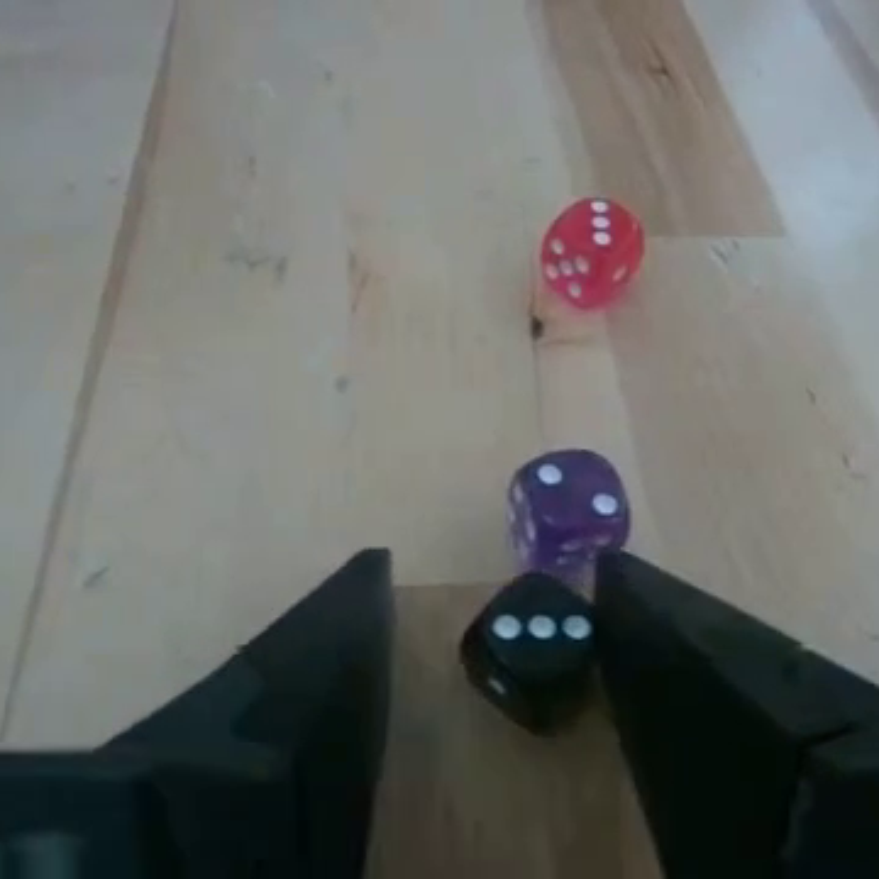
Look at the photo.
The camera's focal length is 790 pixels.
The tiny red die at 594,252 has a width of 0.017 m.
The tiny black die at 528,653 lies at a distance from the tiny translucent purple die at 570,511 of about 0.020 m.
The tiny red die at 594,252 has a depth from the camera of 0.138 m.
